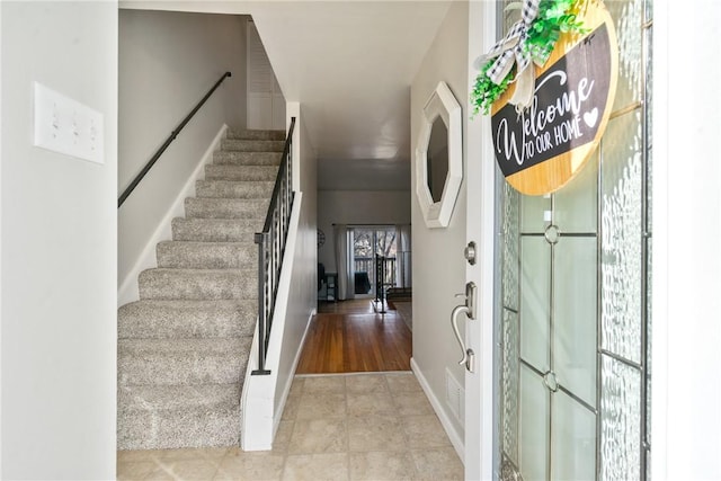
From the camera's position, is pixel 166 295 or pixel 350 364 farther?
pixel 350 364

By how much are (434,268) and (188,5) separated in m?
2.14

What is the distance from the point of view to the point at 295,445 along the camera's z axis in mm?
1885

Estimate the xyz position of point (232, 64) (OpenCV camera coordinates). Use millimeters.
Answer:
(-1780, -2446, 4656)

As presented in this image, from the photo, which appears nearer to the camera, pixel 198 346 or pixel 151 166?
pixel 198 346

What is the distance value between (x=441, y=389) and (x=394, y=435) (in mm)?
402

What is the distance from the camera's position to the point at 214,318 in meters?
2.28

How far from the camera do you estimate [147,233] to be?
109 inches

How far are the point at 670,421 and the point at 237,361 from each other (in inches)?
81.1

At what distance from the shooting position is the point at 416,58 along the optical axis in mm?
2414

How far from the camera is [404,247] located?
9.20m

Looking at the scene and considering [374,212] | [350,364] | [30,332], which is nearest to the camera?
[30,332]

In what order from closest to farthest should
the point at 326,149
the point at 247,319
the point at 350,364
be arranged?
the point at 247,319 < the point at 350,364 < the point at 326,149

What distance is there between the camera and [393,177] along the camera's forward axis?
7.06 m

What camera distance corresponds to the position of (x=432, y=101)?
2.06 metres

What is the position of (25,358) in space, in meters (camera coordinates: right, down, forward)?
(-0.64, 0.23, 0.64)

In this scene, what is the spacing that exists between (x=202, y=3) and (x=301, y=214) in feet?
6.32

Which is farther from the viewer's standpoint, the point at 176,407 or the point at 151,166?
the point at 151,166

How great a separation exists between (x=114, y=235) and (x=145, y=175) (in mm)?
2101

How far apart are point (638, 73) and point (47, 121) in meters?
1.11

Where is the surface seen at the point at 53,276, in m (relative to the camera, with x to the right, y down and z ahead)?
(-0.65, 0.08, 0.71)

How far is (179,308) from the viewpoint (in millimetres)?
2365

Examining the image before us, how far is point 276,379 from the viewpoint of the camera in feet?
6.51
